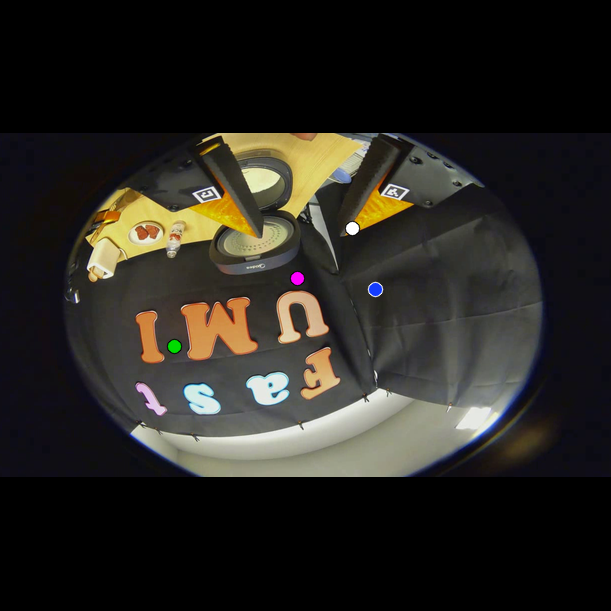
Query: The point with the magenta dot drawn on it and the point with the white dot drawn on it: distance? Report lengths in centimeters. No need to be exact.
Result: I'd say 85 centimetres.
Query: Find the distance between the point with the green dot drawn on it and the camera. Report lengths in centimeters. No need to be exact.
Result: Approximately 56 centimetres.
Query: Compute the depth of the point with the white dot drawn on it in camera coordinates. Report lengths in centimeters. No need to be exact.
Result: About 12 centimetres from the camera.
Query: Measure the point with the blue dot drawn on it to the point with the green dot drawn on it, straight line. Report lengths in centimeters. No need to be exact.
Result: I'd say 116 centimetres.
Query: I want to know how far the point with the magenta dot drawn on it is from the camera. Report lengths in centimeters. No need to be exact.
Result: It's 96 centimetres away.
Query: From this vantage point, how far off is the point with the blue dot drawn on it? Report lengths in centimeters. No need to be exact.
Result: Roughly 88 centimetres.
